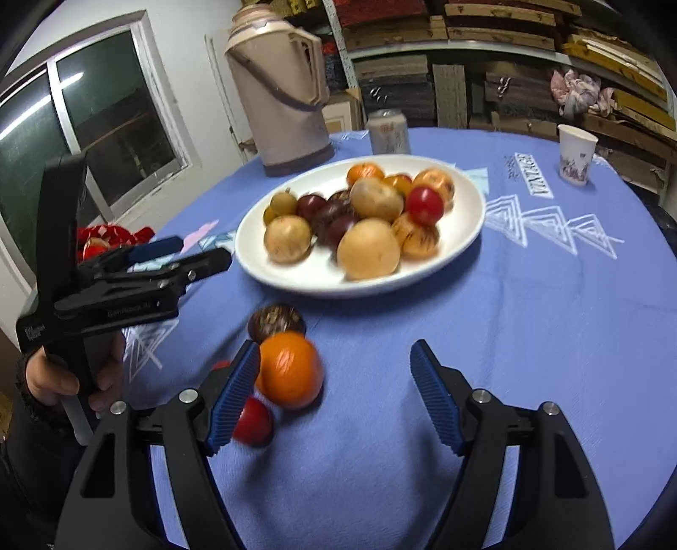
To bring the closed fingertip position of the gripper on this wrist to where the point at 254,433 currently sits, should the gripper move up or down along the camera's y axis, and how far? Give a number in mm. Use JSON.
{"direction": "down", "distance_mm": 51}

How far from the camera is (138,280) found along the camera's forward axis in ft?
0.378

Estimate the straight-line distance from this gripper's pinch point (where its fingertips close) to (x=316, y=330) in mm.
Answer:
64

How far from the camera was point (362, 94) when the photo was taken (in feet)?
3.764

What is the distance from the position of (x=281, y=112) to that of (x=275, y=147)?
73 mm

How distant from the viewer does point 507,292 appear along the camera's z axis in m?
0.168

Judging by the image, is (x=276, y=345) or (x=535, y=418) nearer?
(x=535, y=418)

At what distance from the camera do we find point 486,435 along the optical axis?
53 mm

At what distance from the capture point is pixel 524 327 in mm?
144

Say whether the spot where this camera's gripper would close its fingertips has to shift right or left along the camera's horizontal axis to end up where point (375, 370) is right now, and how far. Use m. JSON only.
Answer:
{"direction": "right", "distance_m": 0.025}

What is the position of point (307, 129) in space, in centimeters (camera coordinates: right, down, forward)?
(-5.1, -28.0, 43.1)

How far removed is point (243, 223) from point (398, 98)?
1264 mm

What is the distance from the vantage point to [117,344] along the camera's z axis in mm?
140

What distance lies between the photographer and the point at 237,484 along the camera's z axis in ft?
0.371

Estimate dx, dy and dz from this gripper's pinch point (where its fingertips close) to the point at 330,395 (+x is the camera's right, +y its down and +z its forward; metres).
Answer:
(-0.003, 0.037, 0.021)

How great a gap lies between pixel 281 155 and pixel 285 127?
59 mm

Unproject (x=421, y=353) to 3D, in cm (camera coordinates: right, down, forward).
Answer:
(3.6, 3.2, 10.2)

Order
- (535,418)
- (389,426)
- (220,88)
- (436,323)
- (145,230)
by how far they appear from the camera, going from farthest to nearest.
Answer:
(220,88) > (145,230) > (436,323) > (389,426) > (535,418)

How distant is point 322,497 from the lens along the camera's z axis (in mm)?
103

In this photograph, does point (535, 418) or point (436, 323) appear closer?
point (535, 418)

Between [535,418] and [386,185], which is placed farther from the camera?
[386,185]

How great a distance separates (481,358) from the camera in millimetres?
141

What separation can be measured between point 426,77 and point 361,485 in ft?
4.684

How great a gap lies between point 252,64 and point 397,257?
16.74 inches

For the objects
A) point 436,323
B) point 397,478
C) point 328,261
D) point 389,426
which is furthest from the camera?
point 328,261

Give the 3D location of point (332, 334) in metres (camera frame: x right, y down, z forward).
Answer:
(-0.001, 0.040, 0.185)

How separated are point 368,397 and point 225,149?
158.9 cm
